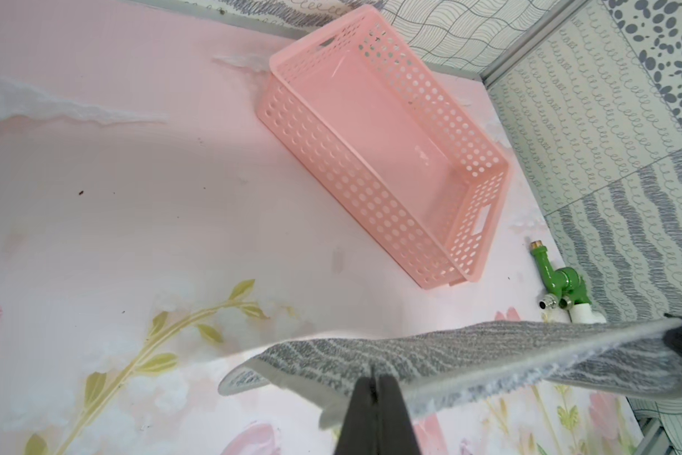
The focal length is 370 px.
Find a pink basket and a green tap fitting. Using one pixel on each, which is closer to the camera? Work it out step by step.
Pink basket: at (355, 105), depth ~ 57.4 cm
Green tap fitting: at (562, 281), depth ~ 65.1 cm
Comparison: 57.4 < 65.1
Answer: pink basket
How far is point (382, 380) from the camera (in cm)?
9.1
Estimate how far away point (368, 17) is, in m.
0.571
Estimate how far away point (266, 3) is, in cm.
54.4
